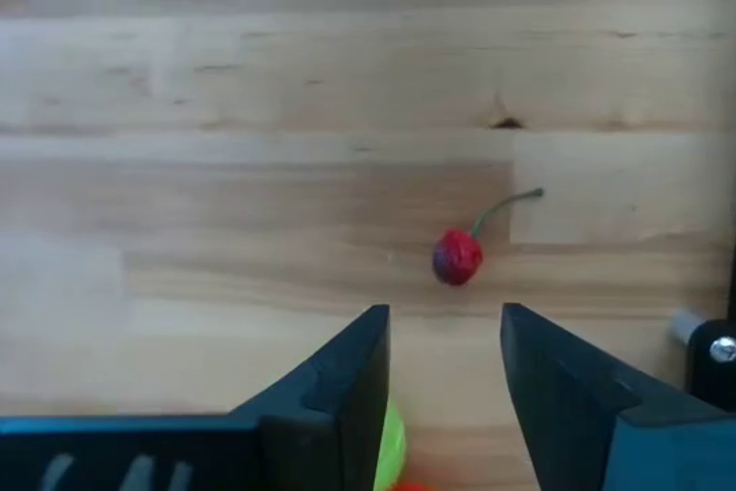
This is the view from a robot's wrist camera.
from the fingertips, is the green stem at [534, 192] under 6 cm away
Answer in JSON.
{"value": false}
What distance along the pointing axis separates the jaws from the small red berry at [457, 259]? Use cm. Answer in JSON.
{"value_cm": 6.7}
